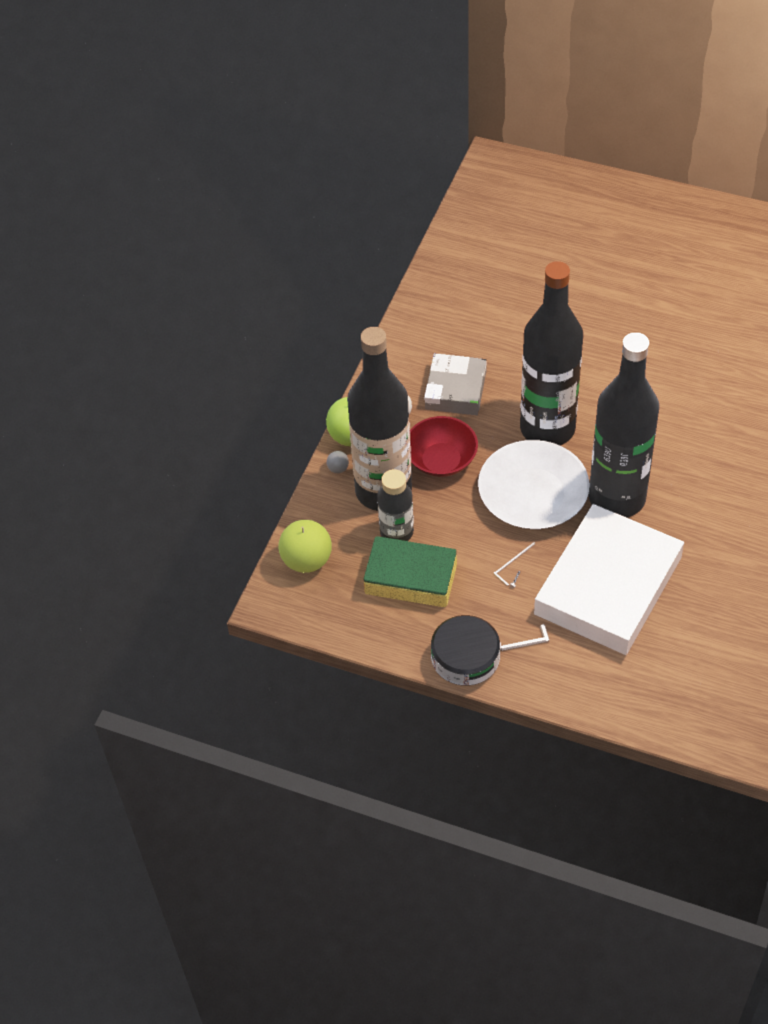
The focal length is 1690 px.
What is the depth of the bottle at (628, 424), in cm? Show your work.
Physical size ≈ 7.4 cm
Opposite edges: (596, 420), (656, 428)
Apparent size = √((656 − 596)² + (428 − 420)²) = 61 px
Distance from the camera = focal length × physical size / apparent size = 1690 × 7.4 / 61 = 205.0 cm
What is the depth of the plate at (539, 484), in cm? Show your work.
Physical size ≈ 14.3 cm
Opposite edges: (479, 484), (588, 484)
Apparent size = 588 − 479 = 109 px
Distance from the camera = focal length × physical size / apparent size = 1690 × 14.3 / 109 = 221.7 cm
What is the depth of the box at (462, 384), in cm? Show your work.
Physical size ≈ 7.4 cm
Opposite edges: (428, 381), (482, 387)
Apparent size = √((482 − 428)² + (387 − 381)²) = 54 px
Distance from the camera = focal length × physical size / apparent size = 1690 × 7.4 / 54 = 231.6 cm
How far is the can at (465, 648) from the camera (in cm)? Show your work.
Physical size ≈ 8.8 cm
Opposite edges: (465, 615), (465, 685)
Apparent size = 685 − 615 = 70 px
Distance from the camera = focal length × physical size / apparent size = 1690 × 8.8 / 70 = 212.5 cm
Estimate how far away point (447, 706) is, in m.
3.132
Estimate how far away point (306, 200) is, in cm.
393.8
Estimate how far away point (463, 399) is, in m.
2.305
